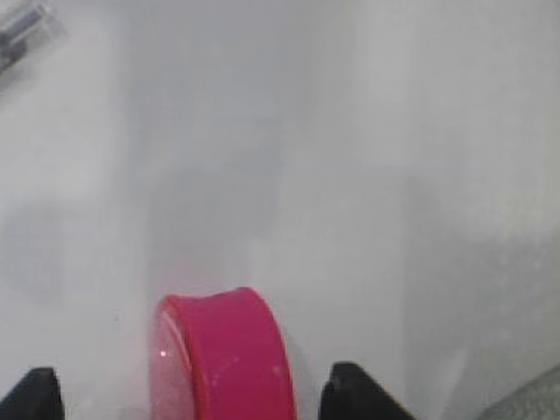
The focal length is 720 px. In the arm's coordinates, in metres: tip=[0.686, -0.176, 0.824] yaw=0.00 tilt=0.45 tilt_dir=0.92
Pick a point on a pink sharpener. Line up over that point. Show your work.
Pink sharpener: pixel (220, 380)
Going straight down, the gripper lands at: (183, 380)
Gap right in the picture ~ 0.005 m
Gap up in the picture ~ 0.000 m
Picture right, in the arm's axes = (cos(yaw), sin(yaw)) = (cos(0.00), sin(0.00)) = (1.000, 0.000)
Picture up, in the arm's axes = (-sin(yaw), cos(yaw)) = (0.000, 1.000)
Move = gap right * picture right + gap up * picture up = 0.005 * (1.000, 0.000) + 0.000 * (0.000, 1.000) = (0.005, 0.000) m
Target = tip + move = (0.686, -0.176) + (0.005, 0.000) = (0.691, -0.176) m
Distance to move = sqrt(0.005**2 + 0.000**2) = 0.005 m
Lined up before moving (within 0.02 m)? 0.005 < 0.02, so yes
